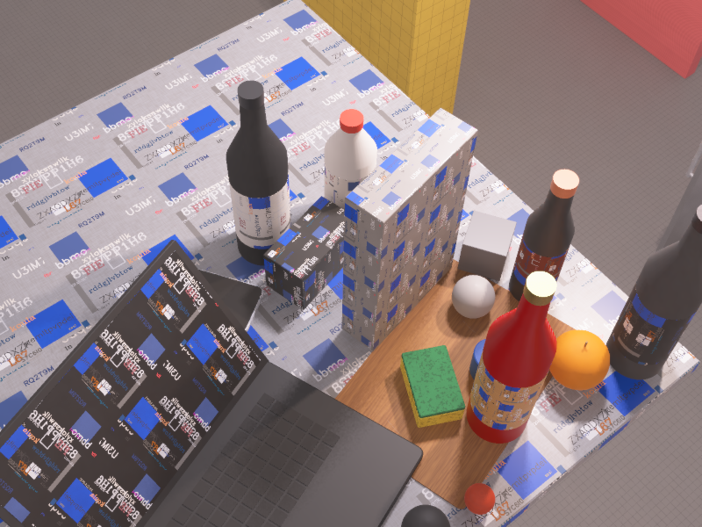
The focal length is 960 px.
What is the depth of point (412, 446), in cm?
115.5
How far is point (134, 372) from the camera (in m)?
1.075
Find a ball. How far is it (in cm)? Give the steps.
Location: (479, 498)
Edges: (479, 483), (479, 514)
Size in the image = 514 − 483 = 31 px
Real size ≈ 3.4 cm
Distance from the camera = focal length × real size ÷ size in the image = 960 × 3.4 ÷ 31 = 105.3 cm
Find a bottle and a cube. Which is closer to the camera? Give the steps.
Bottle: at (513, 364), depth ≈ 101.6 cm
Cube: at (486, 245), depth ≈ 126.5 cm
Comparison: 101.6 < 126.5
Answer: bottle
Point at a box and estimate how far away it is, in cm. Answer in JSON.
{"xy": [404, 227], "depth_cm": 106.9}
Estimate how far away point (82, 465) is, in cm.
103.3
